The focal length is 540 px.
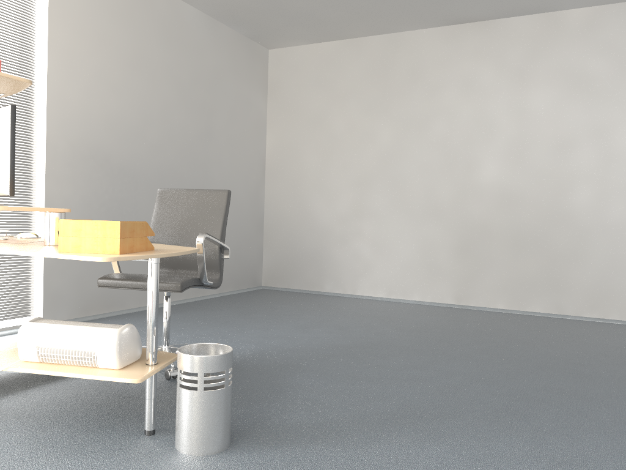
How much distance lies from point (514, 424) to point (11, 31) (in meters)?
4.07

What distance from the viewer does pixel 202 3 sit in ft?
17.6

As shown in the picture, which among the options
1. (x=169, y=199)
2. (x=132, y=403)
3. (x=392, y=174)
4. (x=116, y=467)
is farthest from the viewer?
(x=392, y=174)

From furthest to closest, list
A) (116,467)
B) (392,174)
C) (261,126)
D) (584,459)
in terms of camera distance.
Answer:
(261,126)
(392,174)
(584,459)
(116,467)

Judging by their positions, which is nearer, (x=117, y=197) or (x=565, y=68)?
(x=117, y=197)

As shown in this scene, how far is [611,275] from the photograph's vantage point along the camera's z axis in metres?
5.11

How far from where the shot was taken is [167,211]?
11.1 feet

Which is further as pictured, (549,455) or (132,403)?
(132,403)

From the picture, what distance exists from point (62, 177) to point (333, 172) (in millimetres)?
3110

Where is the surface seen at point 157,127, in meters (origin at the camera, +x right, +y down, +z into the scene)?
(-1.46, -1.01, 5.09)

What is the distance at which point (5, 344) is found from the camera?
2.98m

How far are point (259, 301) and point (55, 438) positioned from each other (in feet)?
12.1

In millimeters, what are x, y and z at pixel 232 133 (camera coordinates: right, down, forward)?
(-914, -1157, 6162)

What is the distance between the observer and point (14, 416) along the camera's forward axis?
231cm

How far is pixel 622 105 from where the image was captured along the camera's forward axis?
16.6 feet

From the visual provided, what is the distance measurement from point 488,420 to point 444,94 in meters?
4.14

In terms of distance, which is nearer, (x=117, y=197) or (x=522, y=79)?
(x=117, y=197)

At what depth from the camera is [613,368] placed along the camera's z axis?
343cm

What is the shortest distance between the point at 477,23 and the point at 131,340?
5.00 metres

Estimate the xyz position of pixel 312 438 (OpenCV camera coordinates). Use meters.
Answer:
(0.00, 0.81, 2.17)

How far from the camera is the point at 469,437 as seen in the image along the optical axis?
87.9 inches

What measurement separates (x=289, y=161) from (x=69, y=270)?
3.11 meters

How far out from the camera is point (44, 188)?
4066 mm
